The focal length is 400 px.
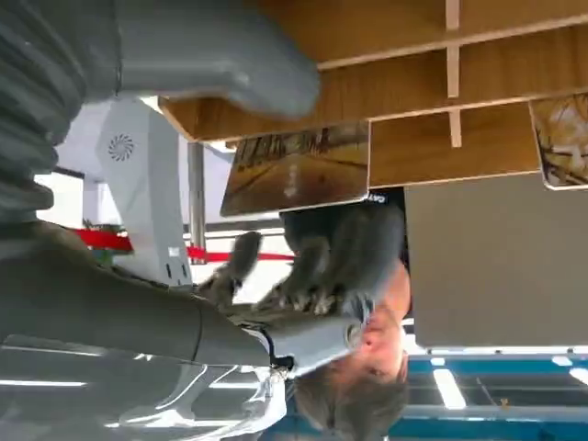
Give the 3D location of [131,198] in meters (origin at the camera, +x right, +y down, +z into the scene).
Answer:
(-0.515, -0.069, 1.311)

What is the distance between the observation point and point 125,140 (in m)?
1.331

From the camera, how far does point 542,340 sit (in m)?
0.266

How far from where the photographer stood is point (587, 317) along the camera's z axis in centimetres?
26.4

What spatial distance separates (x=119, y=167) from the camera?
1331 millimetres

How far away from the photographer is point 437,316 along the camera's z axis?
29.3 centimetres

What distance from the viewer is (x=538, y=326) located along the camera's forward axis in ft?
0.888

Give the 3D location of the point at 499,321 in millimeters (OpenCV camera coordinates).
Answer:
(151, 74, 280)

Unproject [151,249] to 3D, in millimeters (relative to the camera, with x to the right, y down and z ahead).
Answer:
(-446, 91, 1284)

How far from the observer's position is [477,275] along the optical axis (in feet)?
0.981

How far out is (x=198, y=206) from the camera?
1858 mm

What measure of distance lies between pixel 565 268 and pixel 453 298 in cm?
8.6

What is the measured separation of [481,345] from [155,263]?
1150 millimetres

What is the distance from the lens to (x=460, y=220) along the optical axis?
1.055ft
